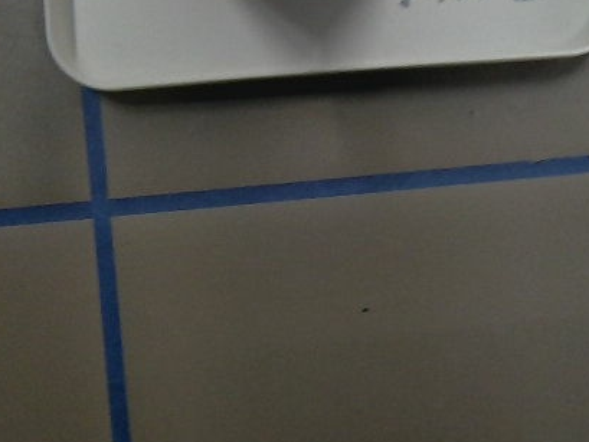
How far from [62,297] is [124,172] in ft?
0.255

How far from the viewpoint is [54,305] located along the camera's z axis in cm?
37.6

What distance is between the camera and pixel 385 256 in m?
0.366

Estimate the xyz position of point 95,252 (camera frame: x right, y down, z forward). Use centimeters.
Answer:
(-11.1, 1.8, 37.6)

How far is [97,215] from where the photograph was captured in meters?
0.377

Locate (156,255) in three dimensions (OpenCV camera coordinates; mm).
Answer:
(-77, 19, 374)

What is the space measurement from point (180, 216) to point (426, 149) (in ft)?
0.464

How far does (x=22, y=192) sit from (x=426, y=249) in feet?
0.749

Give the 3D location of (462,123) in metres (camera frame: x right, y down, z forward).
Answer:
(0.093, -0.054, 0.367)

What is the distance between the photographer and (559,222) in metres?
0.361

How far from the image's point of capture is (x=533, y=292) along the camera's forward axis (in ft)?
1.178

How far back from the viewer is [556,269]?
35.9cm

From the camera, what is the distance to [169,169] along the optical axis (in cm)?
37.6

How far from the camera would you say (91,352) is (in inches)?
14.68

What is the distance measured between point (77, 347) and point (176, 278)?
67mm

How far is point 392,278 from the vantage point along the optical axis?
365 millimetres

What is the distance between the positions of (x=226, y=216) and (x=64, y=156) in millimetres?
98

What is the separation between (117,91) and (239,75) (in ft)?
0.231
